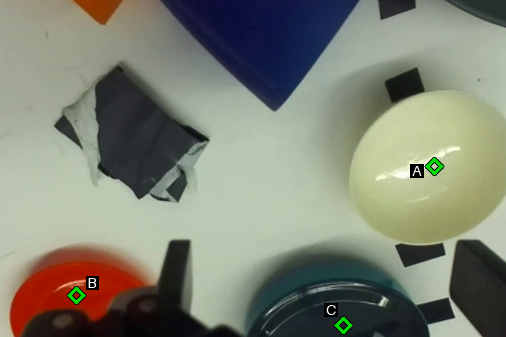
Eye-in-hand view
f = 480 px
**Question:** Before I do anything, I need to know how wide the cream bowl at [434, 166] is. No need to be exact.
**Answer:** About 8 centimeters.

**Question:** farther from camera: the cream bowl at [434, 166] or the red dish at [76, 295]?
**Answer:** It's the red dish.

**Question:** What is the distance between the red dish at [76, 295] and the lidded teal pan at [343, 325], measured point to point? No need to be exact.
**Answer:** Approximately 16 centimeters.

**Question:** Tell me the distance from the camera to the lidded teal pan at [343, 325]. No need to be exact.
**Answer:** 29 centimeters, roughly.

